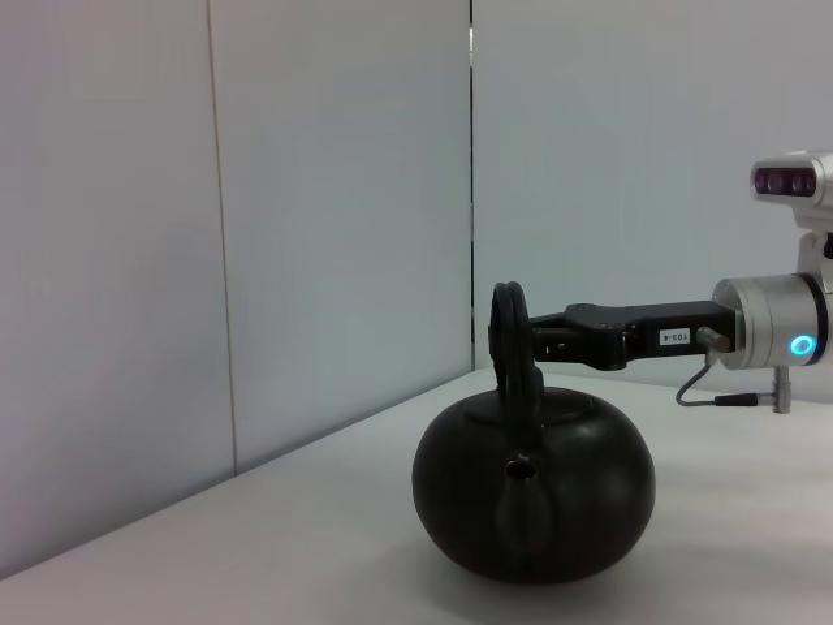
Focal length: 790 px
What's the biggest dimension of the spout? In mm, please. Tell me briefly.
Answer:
About 47 millimetres.
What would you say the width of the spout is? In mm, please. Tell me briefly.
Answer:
26 millimetres wide.
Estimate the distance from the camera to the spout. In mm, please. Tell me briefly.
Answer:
Estimated at 388 millimetres.
